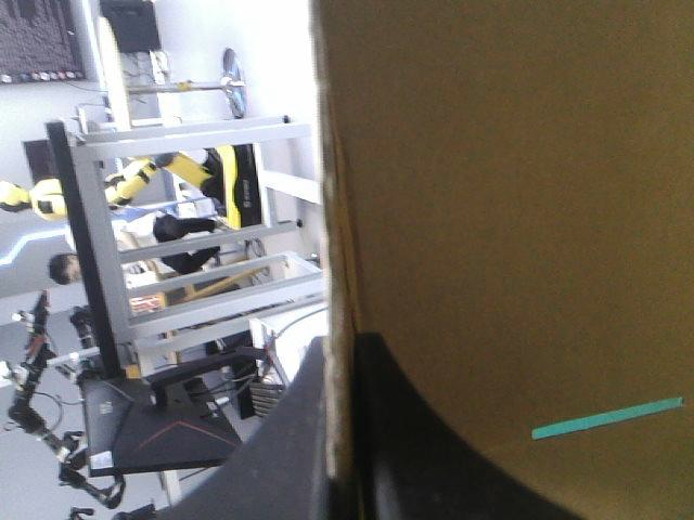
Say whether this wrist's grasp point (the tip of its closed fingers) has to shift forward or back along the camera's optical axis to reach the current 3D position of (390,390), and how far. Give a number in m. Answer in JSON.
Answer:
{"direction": "back", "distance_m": 0.030}

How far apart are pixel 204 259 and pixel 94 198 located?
7.369ft

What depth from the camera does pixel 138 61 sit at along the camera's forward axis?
186.55 inches

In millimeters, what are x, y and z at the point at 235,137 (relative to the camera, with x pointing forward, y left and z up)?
(2170, 432, 390)

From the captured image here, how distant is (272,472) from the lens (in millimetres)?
68

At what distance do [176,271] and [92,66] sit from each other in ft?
7.531

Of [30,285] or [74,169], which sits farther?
[30,285]

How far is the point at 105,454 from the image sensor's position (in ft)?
4.806

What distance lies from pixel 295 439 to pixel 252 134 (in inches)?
87.37

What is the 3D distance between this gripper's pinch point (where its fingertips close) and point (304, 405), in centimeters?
3.5

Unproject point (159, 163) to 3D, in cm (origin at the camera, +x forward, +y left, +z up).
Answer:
(356.4, 120.9, 46.6)

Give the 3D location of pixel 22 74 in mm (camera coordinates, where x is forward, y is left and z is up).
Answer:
(4604, 2721, 1354)

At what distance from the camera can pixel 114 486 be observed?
302.8 centimetres

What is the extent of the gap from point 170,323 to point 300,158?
105.4 cm

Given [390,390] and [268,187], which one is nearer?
[390,390]

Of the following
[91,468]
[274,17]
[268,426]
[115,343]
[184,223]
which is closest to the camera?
[268,426]

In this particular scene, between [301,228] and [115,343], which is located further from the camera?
[301,228]

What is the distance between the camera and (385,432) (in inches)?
3.08

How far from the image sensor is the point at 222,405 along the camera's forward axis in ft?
6.684

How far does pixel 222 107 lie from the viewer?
3.726 m

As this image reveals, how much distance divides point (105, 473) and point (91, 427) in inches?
9.23

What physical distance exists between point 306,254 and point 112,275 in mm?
1270

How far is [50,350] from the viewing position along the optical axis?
7.736 ft

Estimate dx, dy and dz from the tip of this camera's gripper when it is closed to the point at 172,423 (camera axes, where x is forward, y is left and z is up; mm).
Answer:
(1506, 512, -542)

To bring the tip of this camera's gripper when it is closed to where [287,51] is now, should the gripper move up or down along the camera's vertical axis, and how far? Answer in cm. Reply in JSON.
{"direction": "up", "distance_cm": 91.7}

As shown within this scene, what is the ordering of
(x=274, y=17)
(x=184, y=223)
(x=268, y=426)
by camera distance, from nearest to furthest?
(x=268, y=426), (x=274, y=17), (x=184, y=223)

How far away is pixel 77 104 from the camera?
16.052 feet
